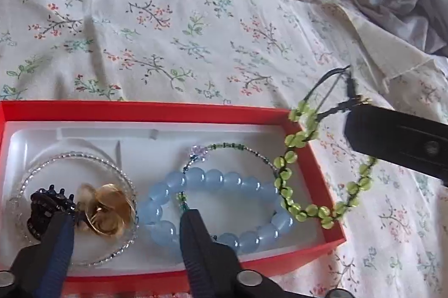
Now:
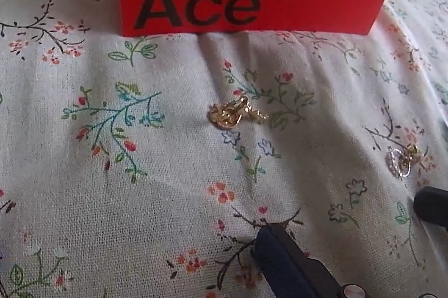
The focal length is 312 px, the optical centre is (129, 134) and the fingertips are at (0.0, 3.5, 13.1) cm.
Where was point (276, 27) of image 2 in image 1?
[175, 291]
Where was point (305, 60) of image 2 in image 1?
out of view
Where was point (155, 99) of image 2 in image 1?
out of view
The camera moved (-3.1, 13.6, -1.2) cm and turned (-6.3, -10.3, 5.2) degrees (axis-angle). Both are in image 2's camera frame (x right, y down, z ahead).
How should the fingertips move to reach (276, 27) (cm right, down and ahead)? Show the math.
In image 1: (175, 291)
Lens distortion: too large to triangulate
Estimated depth ≈ 17.1 cm
Right of the camera ≈ 9.2 cm
Down from the camera ≈ -6.7 cm
Offset = (right, down, depth) - fingertips = (9.2, -6.7, 17.1) - (0.0, 3.5, 13.1) = (9.2, -10.2, 4.0) cm
If I closed now, would that point be between the fingertips? no
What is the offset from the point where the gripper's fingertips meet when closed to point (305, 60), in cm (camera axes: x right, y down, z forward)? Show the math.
In image 1: out of view, so can't triangulate
Estimated depth ≈ 15.2 cm
Right of the camera ≈ 9.8 cm
Down from the camera ≈ -4.2 cm
Offset = (right, down, depth) - fingertips = (9.8, -4.2, 15.2) - (0.0, 3.5, 13.1) = (9.8, -7.7, 2.1) cm
If I closed now, would that point be between the fingertips? no
